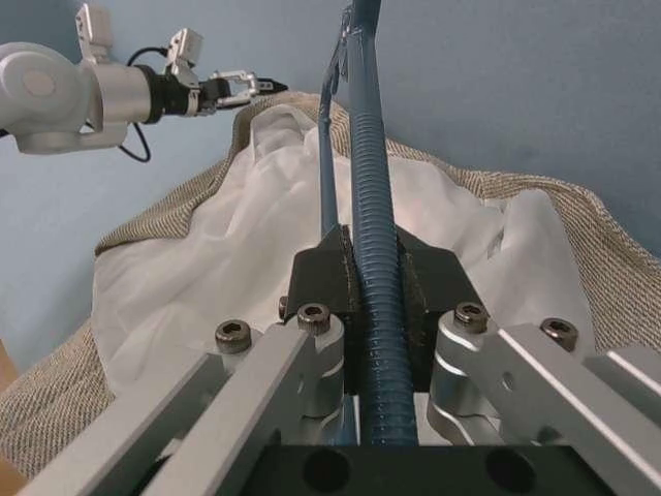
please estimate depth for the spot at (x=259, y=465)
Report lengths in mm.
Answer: Approx. 76 millimeters
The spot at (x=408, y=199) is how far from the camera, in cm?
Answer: Approx. 32 centimeters
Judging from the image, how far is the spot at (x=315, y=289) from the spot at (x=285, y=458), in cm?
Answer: Approx. 7 centimeters
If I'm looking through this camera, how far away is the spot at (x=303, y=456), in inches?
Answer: Approx. 3 inches
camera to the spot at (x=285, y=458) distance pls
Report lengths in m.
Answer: Approx. 0.08 meters
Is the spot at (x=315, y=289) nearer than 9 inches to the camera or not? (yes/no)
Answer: Yes
